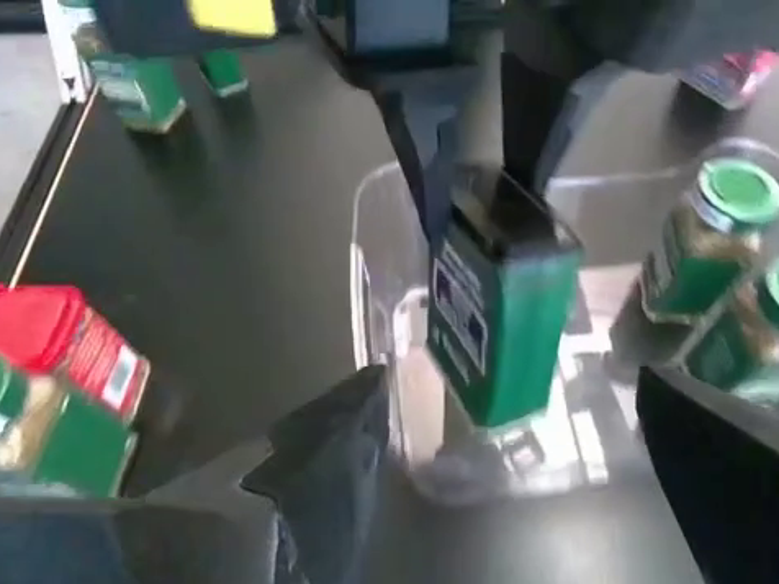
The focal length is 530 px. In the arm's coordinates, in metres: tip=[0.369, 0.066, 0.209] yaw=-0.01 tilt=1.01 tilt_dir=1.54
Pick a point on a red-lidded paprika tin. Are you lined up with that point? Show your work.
Red-lidded paprika tin: at (33, 321)
Going straight down, the gripper lands at: (475, 580)
Error right in the image ≈ -0.223 m
Error up in the image ≈ 0.097 m
Image right, in the arm's axes = (cos(yaw), sin(yaw)) = (cos(-0.01), sin(-0.01)) = (1.000, -0.010)
Image up, in the arm's axes = (-sin(yaw), cos(yaw)) = (0.010, 1.000)
Move = error right · image right + error up · image up = -0.223 · (1.000, -0.010) + 0.097 · (0.010, 1.000) = (-0.222, 0.099) m
Target = tip + move = (0.369, 0.066) + (-0.222, 0.099) = (0.147, 0.165) m
Length of the move = √((-0.222)² + 0.099²) = 0.243 m
Lined up (within 0.02 m)? 0.243 ≥ 0.02, so no
